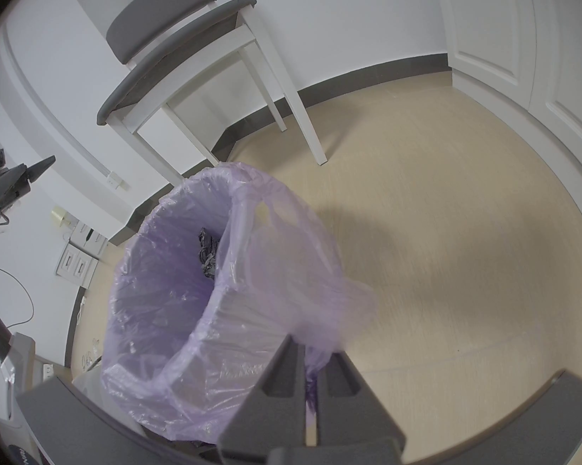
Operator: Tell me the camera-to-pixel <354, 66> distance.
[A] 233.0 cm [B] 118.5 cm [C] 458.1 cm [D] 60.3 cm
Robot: D
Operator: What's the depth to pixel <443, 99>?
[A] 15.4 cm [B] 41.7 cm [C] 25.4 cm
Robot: B
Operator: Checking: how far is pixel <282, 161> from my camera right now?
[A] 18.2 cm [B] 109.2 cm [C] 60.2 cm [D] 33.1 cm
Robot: C
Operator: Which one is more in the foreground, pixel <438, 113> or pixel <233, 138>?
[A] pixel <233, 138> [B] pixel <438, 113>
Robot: B
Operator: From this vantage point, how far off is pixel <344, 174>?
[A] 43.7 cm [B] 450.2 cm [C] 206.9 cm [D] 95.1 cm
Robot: A
